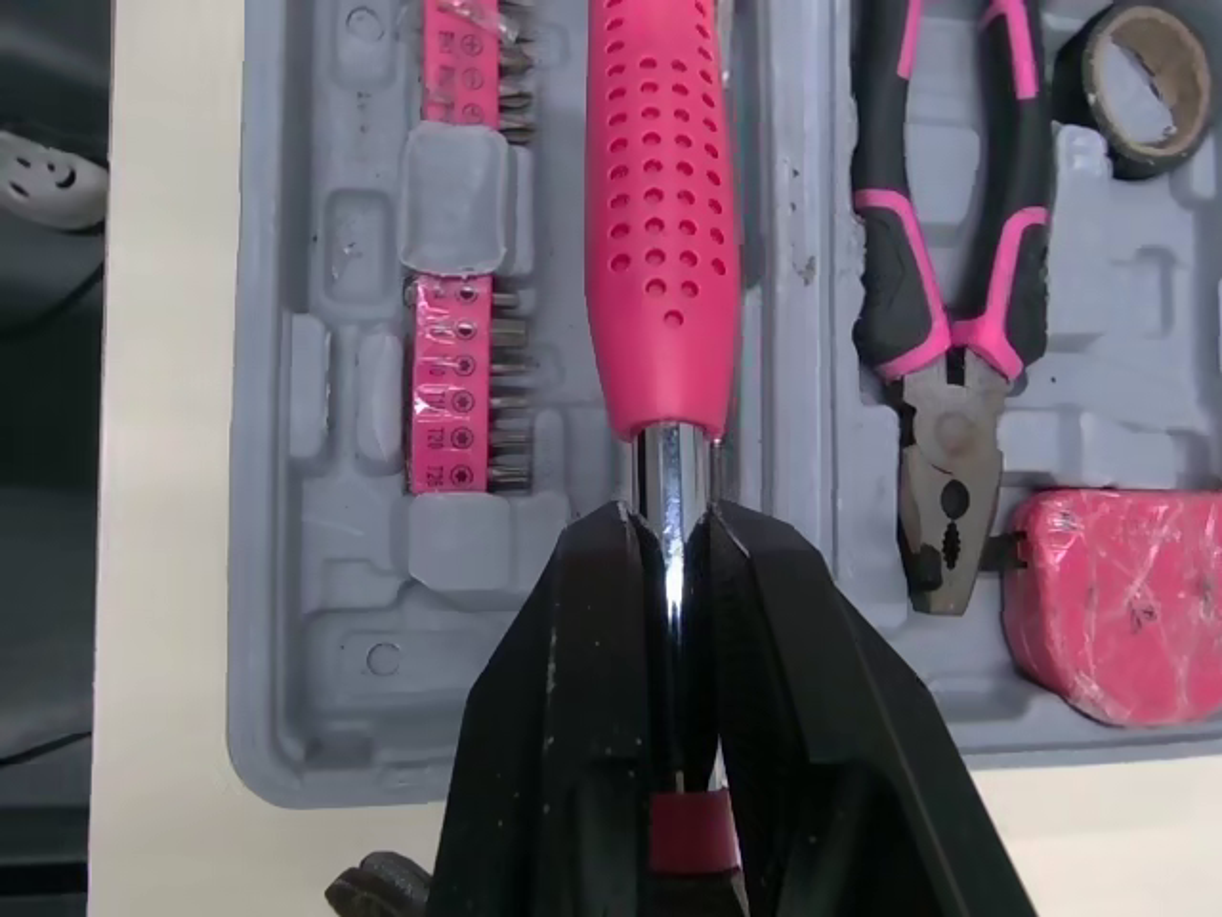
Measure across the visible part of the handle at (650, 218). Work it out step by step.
Physical size ≈ 2.0 cm
Opposite edges: (587, 218), (734, 218)
Size in the image = 734 - 587 = 147 px
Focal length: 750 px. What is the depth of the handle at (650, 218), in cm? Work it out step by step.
Distance from the camera = focal length * physical size / size in the image = 750 * 2.0 / 147 = 10.2 cm
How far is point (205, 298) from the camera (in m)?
0.158
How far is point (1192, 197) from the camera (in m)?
0.203
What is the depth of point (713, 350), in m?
0.097
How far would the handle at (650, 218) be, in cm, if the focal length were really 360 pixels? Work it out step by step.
Distance from the camera = focal length * physical size / size in the image = 360 * 2.0 / 147 = 4.9 cm
